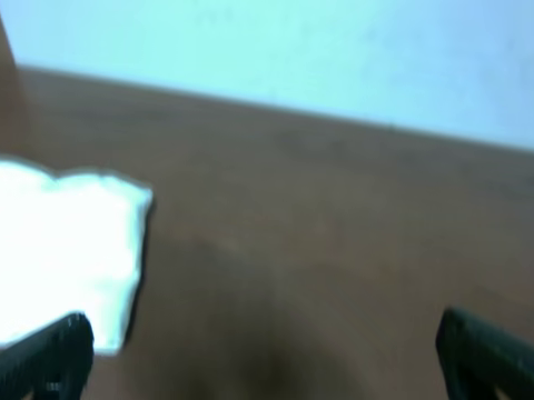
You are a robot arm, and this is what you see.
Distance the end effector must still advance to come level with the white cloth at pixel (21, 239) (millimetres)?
202 millimetres ahead.
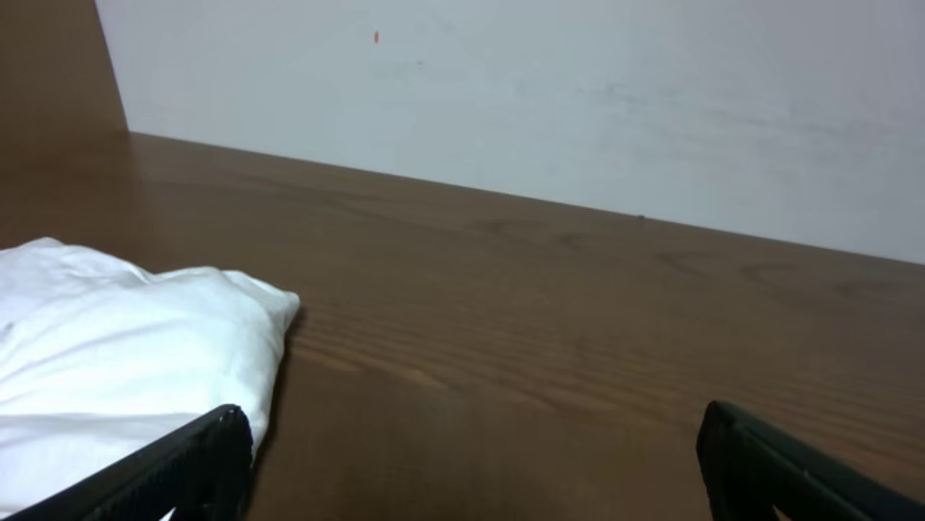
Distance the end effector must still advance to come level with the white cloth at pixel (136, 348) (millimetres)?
132 millimetres ahead.
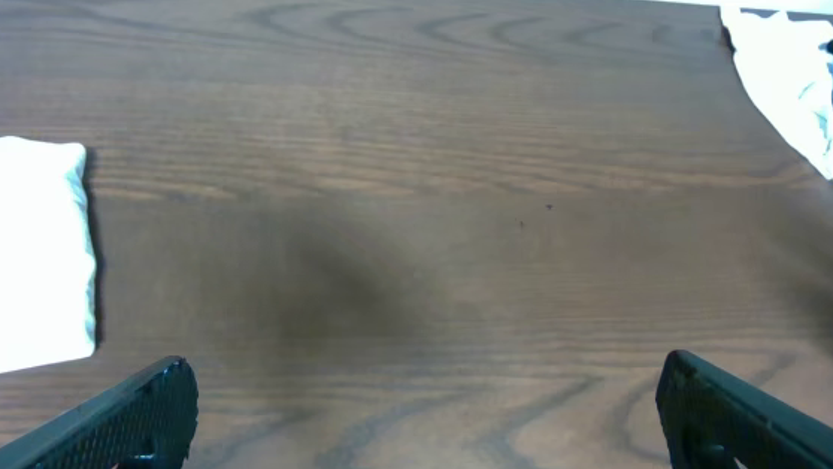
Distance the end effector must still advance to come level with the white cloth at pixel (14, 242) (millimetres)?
218 millimetres ahead.
